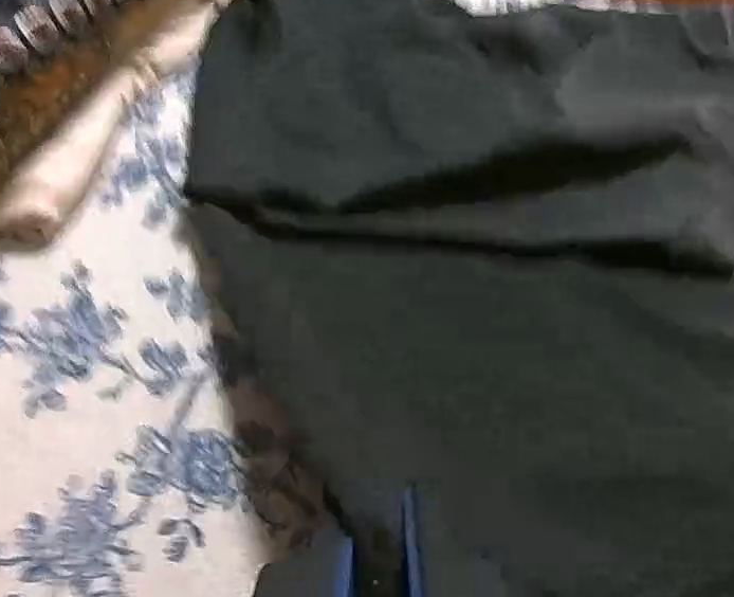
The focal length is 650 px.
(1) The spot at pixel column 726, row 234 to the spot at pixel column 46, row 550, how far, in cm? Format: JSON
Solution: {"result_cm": 24.7}
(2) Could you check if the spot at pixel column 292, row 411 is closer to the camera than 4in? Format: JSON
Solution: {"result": false}
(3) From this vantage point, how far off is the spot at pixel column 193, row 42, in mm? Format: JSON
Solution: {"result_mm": 337}
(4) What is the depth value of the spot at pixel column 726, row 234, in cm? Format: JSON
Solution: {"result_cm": 22.0}
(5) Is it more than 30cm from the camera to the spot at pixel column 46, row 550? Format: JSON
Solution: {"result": false}
